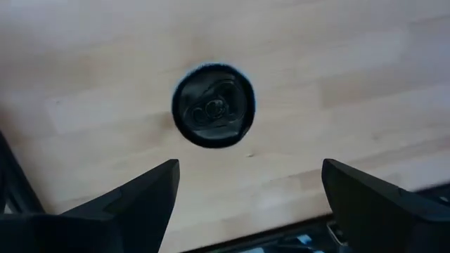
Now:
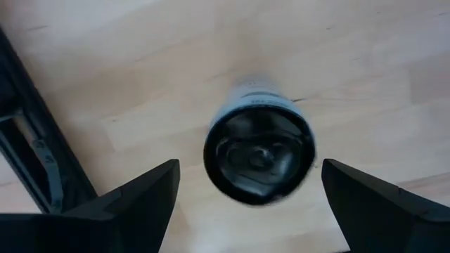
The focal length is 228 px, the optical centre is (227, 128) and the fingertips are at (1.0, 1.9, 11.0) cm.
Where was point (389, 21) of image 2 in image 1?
[309, 45]
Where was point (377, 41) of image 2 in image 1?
[300, 58]
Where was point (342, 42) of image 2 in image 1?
[275, 56]
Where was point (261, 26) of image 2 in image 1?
[212, 33]
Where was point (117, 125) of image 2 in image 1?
[60, 108]
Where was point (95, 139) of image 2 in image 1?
[33, 121]
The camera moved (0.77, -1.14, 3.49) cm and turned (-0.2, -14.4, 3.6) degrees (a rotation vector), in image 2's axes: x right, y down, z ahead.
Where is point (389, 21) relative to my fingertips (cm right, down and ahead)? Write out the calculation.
Same point in image 1: (309, 45)
Lens distortion: small, but the parallax is too slight for a reliable depth
Depth ≈ 21.7 cm
Right of the camera ≈ 15.7 cm
Down from the camera ≈ -10.4 cm
From the fingertips = (right, down, depth) − fingertips = (15.7, -10.4, 21.7) − (1.0, 1.9, 11.0) = (14.7, -12.3, 10.7) cm
Between the fingers? no
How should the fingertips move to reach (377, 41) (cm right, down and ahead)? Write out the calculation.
Same point in image 1: (300, 58)
Lens distortion: small, but the parallax is too slight for a reliable depth
Depth ≈ 22.4 cm
Right of the camera ≈ 14.9 cm
Down from the camera ≈ -8.7 cm
From the fingertips = (right, down, depth) − fingertips = (14.9, -8.7, 22.4) − (1.0, 1.9, 11.0) = (13.9, -10.6, 11.4) cm
Between the fingers? no
